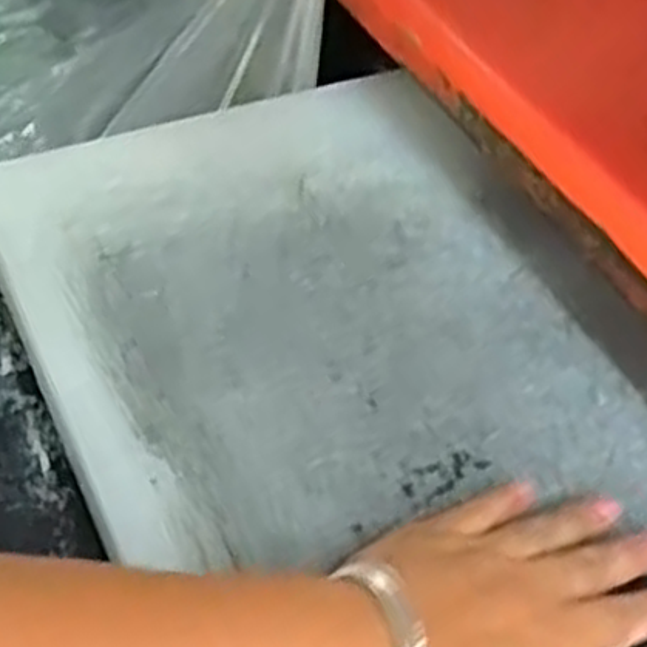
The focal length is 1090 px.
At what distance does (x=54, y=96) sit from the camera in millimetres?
803

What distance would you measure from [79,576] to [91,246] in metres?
0.26

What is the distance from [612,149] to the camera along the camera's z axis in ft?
1.77

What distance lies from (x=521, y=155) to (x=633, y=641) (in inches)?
9.83

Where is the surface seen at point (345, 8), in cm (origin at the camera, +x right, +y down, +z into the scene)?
(1.4, -19.9, 68.0)

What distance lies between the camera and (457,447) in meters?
0.53

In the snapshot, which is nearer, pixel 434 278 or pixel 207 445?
pixel 207 445

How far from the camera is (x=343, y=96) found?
0.69m

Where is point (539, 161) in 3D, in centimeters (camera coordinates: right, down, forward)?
(11.2, -8.5, 57.3)

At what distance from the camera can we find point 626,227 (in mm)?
537

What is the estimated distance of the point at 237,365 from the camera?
0.54 meters

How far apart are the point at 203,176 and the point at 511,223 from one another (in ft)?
0.60

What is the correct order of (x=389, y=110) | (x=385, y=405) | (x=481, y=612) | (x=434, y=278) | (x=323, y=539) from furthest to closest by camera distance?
(x=389, y=110) → (x=434, y=278) → (x=385, y=405) → (x=323, y=539) → (x=481, y=612)

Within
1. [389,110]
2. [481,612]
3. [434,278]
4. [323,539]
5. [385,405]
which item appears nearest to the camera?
[481,612]

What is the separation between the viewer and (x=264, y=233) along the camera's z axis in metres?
0.61

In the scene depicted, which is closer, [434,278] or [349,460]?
[349,460]

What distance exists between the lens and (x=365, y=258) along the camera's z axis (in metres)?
0.60

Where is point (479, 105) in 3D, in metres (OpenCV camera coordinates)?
(0.087, -0.121, 0.608)

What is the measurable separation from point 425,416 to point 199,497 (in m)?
0.12

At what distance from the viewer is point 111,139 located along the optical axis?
0.64 meters

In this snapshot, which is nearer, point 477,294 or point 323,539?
point 323,539

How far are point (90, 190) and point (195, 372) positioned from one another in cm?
14.4

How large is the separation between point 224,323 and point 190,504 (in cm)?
10.3
